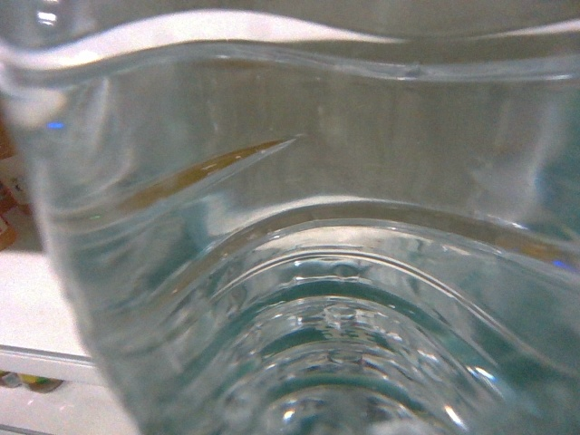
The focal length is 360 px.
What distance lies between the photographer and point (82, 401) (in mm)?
635

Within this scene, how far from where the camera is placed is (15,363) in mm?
382

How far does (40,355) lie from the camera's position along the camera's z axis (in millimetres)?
374

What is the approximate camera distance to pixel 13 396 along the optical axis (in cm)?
65.6

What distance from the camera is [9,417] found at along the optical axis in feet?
2.040

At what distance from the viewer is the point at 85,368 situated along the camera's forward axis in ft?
1.184

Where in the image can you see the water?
(299,273)
